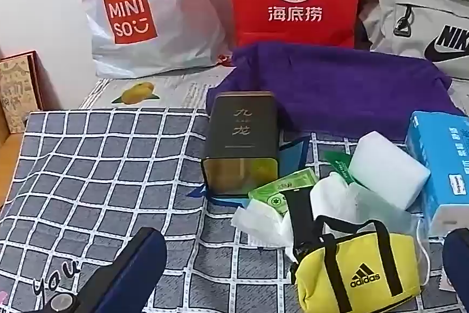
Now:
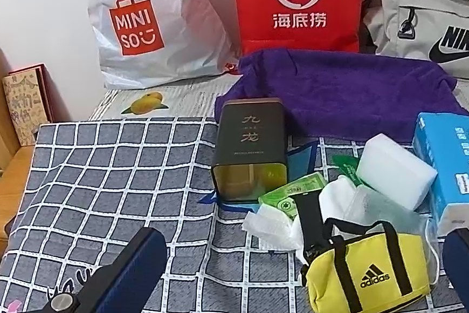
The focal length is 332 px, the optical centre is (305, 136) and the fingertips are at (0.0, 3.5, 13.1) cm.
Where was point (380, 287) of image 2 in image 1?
[370, 287]
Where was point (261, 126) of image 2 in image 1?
[253, 120]
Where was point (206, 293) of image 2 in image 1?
[193, 288]
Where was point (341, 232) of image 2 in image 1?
[332, 230]
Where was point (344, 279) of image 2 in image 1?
[334, 278]
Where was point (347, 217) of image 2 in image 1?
[338, 215]
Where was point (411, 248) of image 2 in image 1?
[402, 248]
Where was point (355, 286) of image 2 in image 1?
[345, 285]
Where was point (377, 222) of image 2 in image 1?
[368, 221]
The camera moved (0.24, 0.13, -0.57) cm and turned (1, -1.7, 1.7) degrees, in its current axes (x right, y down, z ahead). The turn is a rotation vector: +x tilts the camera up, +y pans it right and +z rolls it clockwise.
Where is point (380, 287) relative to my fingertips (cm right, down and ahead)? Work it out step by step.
In image 1: (370, 287)
Lens distortion: too large to triangulate
Depth by eye ≈ 25.5 cm
Right of the camera ≈ 6.3 cm
Down from the camera ≈ 12.8 cm
From the fingertips = (right, down, depth) - fingertips = (6.3, 12.8, 25.5) - (0.0, 3.5, 13.1) = (6.3, 9.3, 12.4) cm
Is that point where the fingertips would close? no
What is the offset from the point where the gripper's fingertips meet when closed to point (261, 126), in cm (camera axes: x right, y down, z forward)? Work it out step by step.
In image 1: (253, 120)
Lens distortion: small
With the camera's turn undone = (253, 120) rotated by (-1, 1.7, -1.7) degrees = (263, 127)
Shift in x = 263 - 261 = 2 px, too small to triangulate
Depth by eye ≈ 37.4 cm
Right of the camera = (x - centre x) × depth / focal length = (261 - 305) × 37.4 / 332 = -5.0 cm
Down from the camera = (y - centre y) × depth / focal length = (126 - 136) × 37.4 / 332 = -1.1 cm
From the fingertips = (right, down, depth) - fingertips = (-5.0, -1.1, 37.4) - (0.0, 3.5, 13.1) = (-5.0, -4.6, 24.3) cm
Is that point where the fingertips would close? no
